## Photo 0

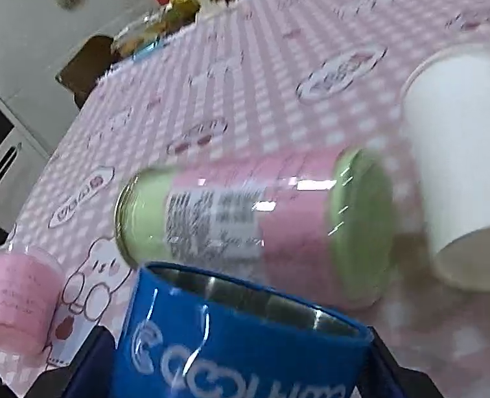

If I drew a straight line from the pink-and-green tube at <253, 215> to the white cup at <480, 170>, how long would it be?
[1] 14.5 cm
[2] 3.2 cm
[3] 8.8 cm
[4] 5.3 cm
[3]
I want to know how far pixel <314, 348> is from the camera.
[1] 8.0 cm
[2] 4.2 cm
[1]
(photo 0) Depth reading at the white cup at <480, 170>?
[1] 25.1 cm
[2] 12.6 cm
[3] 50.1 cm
[2]
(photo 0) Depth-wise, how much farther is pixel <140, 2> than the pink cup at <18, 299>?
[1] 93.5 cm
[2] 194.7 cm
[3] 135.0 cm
[1]
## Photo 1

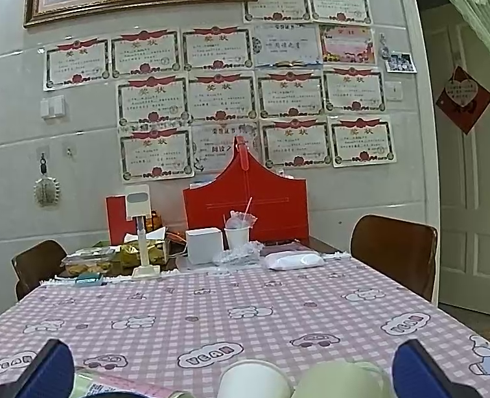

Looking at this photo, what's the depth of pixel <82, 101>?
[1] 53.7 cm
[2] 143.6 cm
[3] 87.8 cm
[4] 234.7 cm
[2]
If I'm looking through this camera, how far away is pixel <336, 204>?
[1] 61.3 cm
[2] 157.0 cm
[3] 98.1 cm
[2]
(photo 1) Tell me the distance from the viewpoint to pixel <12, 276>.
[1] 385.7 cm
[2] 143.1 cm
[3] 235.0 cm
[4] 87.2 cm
[2]
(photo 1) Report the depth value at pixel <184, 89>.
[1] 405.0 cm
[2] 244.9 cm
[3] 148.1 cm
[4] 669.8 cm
[3]
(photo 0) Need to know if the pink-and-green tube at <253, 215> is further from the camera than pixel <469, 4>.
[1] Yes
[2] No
[2]
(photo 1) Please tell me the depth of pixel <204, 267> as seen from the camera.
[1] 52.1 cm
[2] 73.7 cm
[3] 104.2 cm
[3]
